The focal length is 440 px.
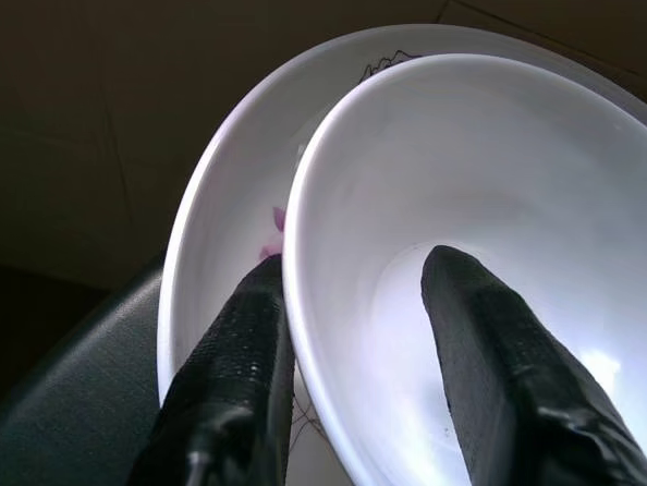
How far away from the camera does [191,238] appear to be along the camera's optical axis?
4.20 inches

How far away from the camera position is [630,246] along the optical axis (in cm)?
14.0

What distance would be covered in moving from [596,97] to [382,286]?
8.5 cm

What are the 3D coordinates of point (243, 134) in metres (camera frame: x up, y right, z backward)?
(0.030, -0.022, -0.123)

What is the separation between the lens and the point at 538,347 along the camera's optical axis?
0.064 m

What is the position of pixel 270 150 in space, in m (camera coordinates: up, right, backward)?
(0.028, -0.016, -0.134)

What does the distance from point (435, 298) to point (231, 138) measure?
0.068 metres

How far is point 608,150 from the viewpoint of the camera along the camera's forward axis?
13.8 centimetres

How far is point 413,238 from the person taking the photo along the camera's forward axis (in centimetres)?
13.9

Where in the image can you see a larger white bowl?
[221,208]

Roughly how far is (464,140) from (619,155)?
0.161ft

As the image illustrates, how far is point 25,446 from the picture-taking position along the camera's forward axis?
0.105 m

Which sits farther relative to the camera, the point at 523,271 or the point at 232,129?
the point at 523,271

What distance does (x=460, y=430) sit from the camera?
3.04 inches

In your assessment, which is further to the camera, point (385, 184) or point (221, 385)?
point (385, 184)

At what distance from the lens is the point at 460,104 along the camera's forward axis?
0.425 feet

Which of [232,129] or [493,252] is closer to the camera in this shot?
[232,129]
